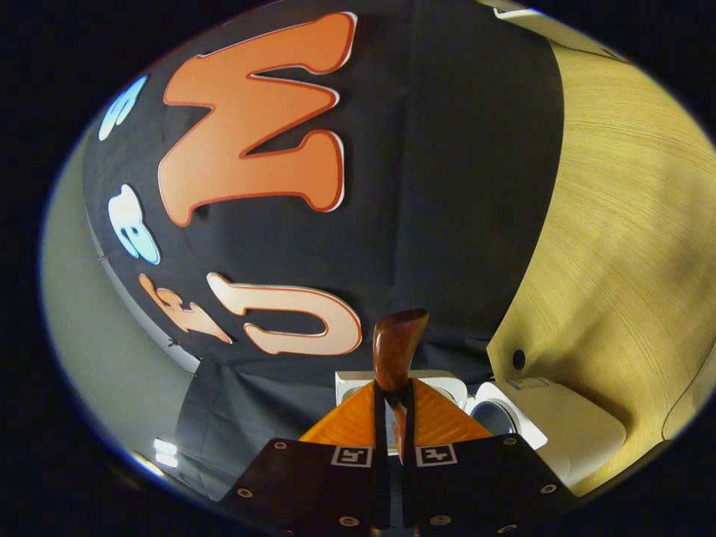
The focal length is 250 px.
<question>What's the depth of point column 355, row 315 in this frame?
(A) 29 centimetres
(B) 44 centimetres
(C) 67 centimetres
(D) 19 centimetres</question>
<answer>B</answer>
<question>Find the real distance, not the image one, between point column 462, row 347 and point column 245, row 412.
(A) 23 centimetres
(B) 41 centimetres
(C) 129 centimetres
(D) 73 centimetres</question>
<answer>D</answer>
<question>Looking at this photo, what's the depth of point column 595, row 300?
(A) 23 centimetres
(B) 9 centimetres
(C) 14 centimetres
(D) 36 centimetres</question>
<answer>A</answer>
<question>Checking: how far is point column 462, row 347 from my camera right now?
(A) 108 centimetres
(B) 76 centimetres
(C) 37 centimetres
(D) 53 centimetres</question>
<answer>D</answer>
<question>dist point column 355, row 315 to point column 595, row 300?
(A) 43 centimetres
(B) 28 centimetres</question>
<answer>A</answer>
